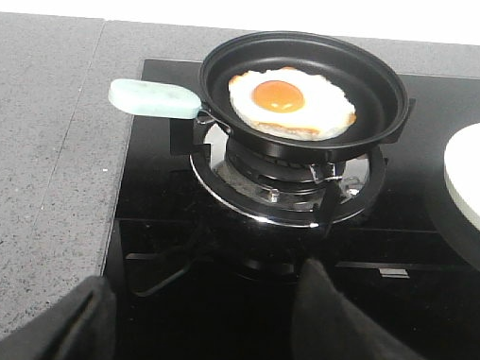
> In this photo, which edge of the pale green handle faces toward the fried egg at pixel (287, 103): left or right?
right
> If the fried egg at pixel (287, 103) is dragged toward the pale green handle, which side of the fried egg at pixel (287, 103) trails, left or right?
right
